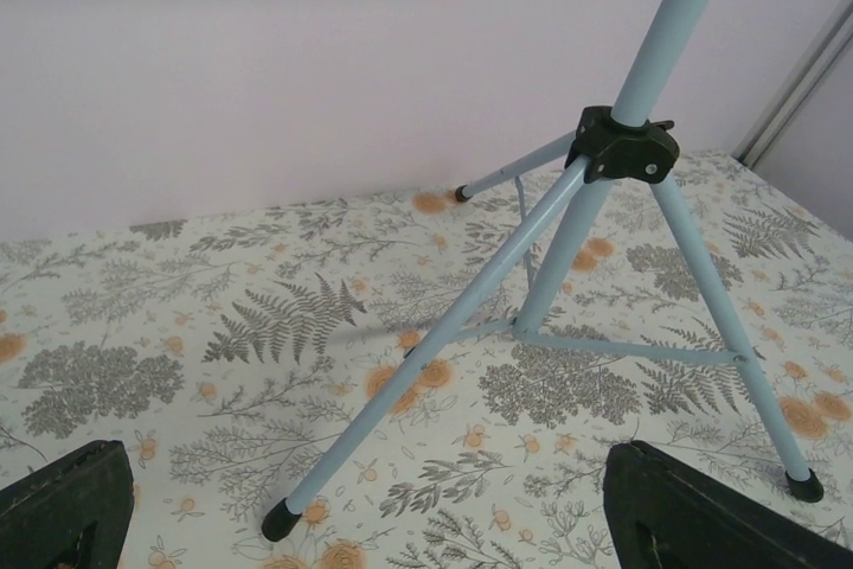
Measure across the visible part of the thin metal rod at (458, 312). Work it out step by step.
Physical span: about 28.1 cm
Edge pixels: (290, 511), (586, 162)
Apparent span = sqrt((586 - 290)^2 + (511 - 162)^2) = 458 px
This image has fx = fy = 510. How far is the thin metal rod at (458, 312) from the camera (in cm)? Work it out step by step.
Distance from the camera = focal length * physical span / apparent span = 510 * 28.1 / 458 = 31.3 cm
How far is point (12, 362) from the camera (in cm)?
42.4
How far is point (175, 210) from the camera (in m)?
0.56
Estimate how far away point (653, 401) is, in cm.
44.8
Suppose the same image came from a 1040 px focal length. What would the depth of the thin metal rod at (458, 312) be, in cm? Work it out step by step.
Distance from the camera = focal length * physical span / apparent span = 1040 * 28.1 / 458 = 63.8 cm
